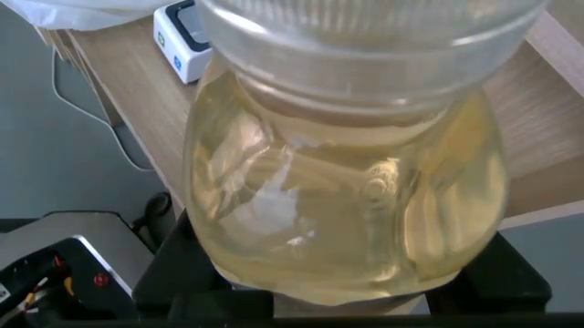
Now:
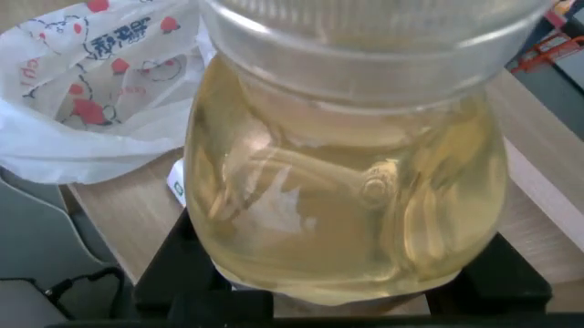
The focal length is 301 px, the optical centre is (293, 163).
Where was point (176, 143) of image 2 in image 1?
out of view
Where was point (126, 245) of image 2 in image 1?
[114, 84]
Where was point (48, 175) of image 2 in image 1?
[46, 16]
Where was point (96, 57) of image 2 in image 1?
out of view
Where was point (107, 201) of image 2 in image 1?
[100, 49]
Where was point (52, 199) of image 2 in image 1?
[100, 114]
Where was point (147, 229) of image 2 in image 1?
[133, 73]
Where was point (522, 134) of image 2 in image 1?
out of view
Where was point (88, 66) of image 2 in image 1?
out of view
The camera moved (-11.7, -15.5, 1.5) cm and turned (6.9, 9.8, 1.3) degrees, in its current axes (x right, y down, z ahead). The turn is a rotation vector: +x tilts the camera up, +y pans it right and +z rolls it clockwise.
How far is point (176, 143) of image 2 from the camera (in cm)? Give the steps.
In image 1: out of view, so can't triangulate
Depth by eye ~ 39.4 cm
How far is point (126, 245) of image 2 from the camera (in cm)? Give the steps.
In image 1: (114, 84)
Lens distortion: small
Corrected for the turn = (114, 84) rotated by (-6.9, -9.8, -1.3) degrees = (40, 119)
Shift in y = 119 - 245 = -126 px
Pixels from centre = 119 - 163 = -44 px
Depth = (focal length * move down - pixels from centre * move ahead) / shift = (301 * (-15.5) - (-44) * 1.5) / (-126) = (-4665.5 - (-66)) / (-126) = -4599.5 / (-126) = 36.5 cm
